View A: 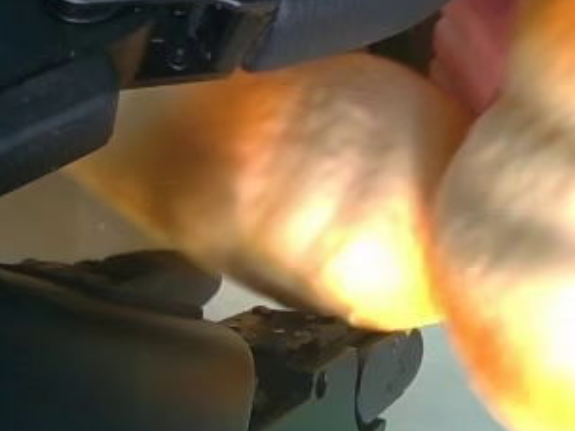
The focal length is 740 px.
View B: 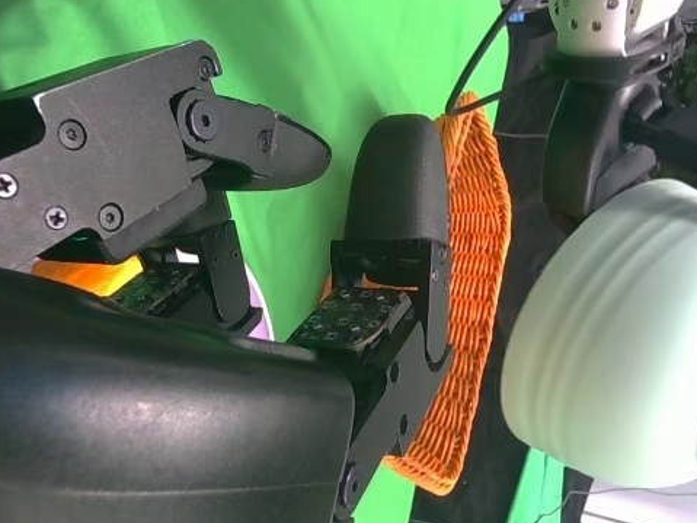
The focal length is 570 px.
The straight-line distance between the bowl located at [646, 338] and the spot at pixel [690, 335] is 2.0 cm.
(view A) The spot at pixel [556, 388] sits 11.1 cm from the camera.
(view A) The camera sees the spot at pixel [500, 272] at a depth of 10.5 cm.
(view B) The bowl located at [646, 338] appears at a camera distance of 27.0 cm.
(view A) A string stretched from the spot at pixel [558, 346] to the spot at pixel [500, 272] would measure 1.4 cm.
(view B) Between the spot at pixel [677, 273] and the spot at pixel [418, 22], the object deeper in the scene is the spot at pixel [418, 22].
